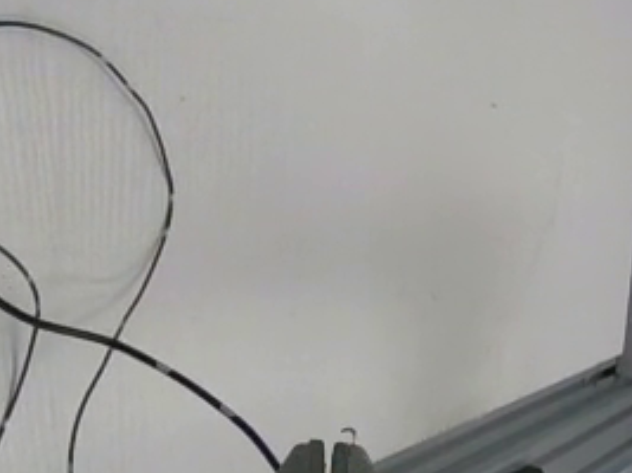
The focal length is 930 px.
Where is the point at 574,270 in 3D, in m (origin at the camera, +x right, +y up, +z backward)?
(0.176, -0.024, -0.633)

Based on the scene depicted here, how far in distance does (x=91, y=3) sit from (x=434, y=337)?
26.7 centimetres

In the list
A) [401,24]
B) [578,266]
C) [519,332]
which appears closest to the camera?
[401,24]

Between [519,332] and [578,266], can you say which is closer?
[519,332]

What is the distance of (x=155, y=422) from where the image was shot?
1.172 ft

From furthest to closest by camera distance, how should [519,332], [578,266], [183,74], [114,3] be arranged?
[578,266]
[519,332]
[183,74]
[114,3]

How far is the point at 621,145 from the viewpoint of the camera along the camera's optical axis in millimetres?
664

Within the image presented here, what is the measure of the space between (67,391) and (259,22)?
0.163 m

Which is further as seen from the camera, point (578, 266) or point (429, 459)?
point (578, 266)

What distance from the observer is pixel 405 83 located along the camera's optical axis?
45.9cm

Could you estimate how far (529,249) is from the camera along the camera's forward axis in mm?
576

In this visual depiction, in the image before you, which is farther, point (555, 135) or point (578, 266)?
point (578, 266)

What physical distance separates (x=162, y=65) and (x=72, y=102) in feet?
0.136

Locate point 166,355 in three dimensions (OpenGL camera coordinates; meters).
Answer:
(-0.058, -0.047, -0.358)

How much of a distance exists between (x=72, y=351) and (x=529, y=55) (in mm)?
337

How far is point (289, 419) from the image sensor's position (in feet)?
1.378

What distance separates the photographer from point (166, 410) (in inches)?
14.21

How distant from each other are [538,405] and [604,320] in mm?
100

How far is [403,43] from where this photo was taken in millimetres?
454

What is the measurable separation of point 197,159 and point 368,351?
0.149m

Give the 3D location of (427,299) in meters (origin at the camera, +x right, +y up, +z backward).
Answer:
(0.059, -0.034, -0.495)

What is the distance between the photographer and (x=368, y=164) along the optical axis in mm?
443

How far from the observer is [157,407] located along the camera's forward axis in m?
0.358
